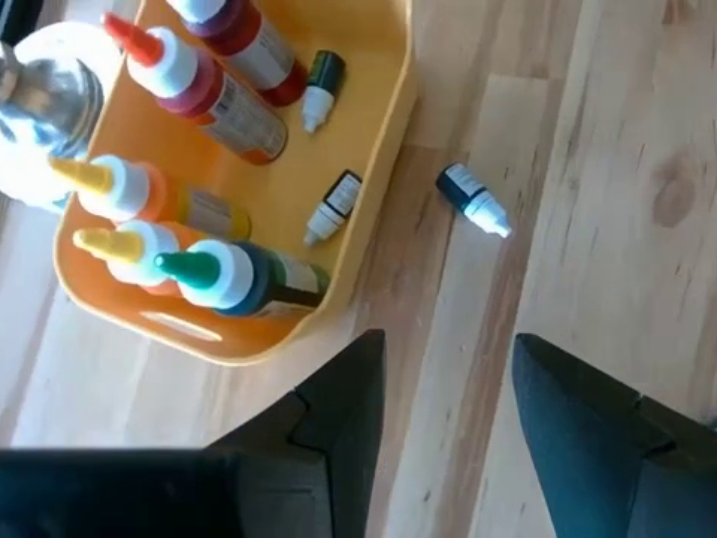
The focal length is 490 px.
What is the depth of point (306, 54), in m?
0.310
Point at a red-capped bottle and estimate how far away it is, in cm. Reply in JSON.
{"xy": [174, 69], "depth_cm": 22.1}
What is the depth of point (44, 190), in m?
0.316
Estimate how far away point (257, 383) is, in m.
0.293
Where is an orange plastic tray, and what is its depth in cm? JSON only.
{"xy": [353, 27], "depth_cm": 28.4}
